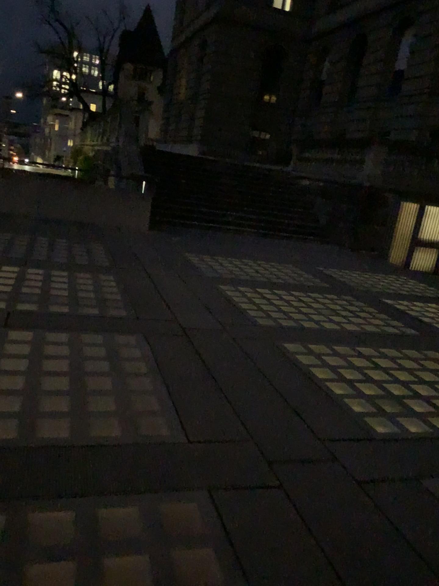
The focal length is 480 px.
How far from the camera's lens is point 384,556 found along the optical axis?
2.07m

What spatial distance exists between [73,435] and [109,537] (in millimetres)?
780

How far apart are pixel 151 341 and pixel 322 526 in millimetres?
2163

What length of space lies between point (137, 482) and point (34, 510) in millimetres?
464

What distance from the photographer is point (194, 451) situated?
2576 mm

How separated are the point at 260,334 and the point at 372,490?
2.21 m

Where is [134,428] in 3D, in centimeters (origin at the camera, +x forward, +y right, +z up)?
(271, -47, -79)

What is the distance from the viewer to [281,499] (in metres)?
2.31

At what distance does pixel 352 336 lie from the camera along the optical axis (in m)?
4.97

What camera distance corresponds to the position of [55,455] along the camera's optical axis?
234 centimetres

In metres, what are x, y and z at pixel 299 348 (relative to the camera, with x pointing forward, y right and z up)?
(4.41, 0.74, -0.56)

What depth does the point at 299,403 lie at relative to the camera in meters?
3.35

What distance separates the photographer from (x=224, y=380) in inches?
138

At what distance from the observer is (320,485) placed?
2473 mm

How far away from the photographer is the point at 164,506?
2.12 metres

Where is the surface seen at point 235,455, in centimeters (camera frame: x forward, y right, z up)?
(260, 9, -91)

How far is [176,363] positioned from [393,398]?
1.67 m
